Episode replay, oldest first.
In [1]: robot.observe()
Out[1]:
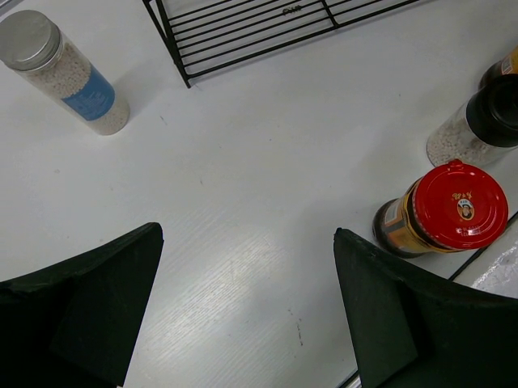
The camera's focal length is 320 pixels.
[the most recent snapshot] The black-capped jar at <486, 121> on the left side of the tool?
no

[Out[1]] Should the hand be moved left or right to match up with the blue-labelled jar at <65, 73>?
left

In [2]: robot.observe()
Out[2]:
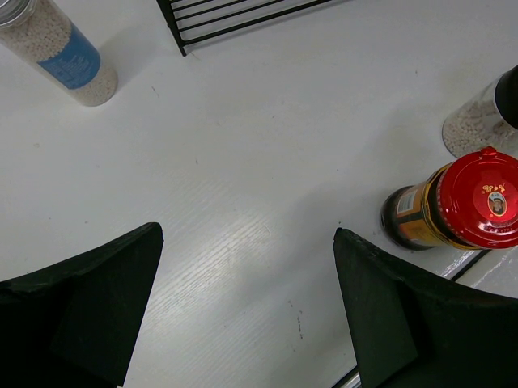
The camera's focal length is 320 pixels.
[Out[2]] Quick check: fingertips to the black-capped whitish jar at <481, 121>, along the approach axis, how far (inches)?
6.2

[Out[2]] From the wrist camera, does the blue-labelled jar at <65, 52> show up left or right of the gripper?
left

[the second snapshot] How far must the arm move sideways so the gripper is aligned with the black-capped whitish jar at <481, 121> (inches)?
right: 8.3

